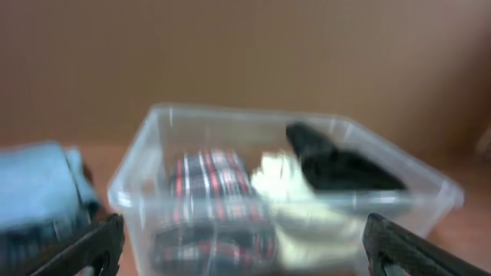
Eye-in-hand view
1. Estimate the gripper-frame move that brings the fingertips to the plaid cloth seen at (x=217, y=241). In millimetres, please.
left: 28, down: 129, forward: 107
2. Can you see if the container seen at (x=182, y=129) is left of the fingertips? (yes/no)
Yes
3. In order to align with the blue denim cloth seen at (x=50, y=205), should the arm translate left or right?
left
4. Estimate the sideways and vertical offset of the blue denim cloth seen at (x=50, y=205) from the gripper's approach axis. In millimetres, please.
left: 228, down: 124
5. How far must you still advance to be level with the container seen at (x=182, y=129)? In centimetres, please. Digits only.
35.0
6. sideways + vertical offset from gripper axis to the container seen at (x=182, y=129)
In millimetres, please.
left: 117, down: 116
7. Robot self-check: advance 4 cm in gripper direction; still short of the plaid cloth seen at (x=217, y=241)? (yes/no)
Yes
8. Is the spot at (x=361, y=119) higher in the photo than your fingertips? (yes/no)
Yes
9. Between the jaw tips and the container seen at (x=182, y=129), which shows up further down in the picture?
The jaw tips
